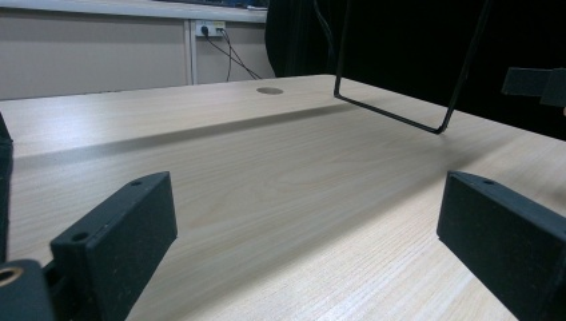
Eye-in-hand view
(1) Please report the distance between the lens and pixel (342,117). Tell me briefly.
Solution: The depth of pixel (342,117) is 16.1 inches.
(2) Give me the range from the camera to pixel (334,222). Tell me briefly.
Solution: The camera is separated from pixel (334,222) by 7.6 inches.
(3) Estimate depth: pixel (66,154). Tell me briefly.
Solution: From the lens, pixel (66,154) is about 9.5 inches away.
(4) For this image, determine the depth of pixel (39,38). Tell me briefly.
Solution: The estimated depth of pixel (39,38) from the camera is 48.7 inches.
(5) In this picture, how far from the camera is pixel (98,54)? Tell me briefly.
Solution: In camera coordinates, pixel (98,54) has a depth of 54.1 inches.
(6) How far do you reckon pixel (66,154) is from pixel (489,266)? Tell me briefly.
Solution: A string stretched from pixel (66,154) to pixel (489,266) would measure 11.4 inches.
